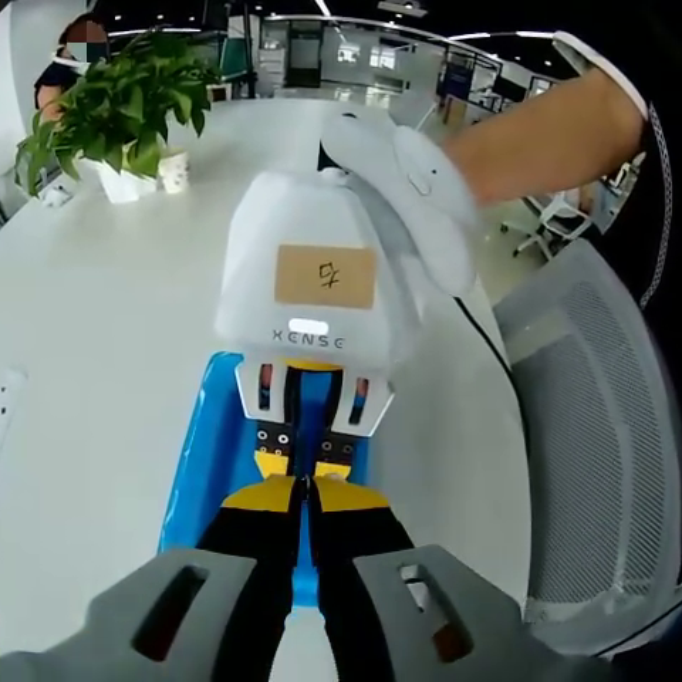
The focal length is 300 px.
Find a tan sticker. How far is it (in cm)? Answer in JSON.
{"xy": [317, 276], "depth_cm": 7.4}
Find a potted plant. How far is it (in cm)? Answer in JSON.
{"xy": [112, 124], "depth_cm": 30.9}
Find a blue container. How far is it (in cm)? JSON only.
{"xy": [216, 468], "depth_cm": 21.5}
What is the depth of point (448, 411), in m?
0.256
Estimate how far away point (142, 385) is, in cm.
25.9
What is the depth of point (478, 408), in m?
0.257
